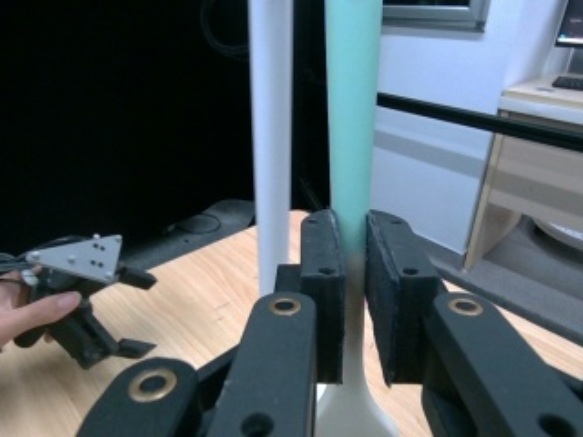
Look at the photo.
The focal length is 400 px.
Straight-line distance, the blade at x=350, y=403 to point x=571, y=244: 75.7 inches.
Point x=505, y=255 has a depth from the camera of 67.5 inches.
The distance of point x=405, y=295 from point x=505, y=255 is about 74.7 inches.
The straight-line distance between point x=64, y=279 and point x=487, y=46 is 54.3 inches.
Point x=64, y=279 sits 14.7 inches from the camera.
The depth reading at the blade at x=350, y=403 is 5.2 inches.
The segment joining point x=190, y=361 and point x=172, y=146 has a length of 53.2 inches.
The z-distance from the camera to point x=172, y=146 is 66.3 inches.
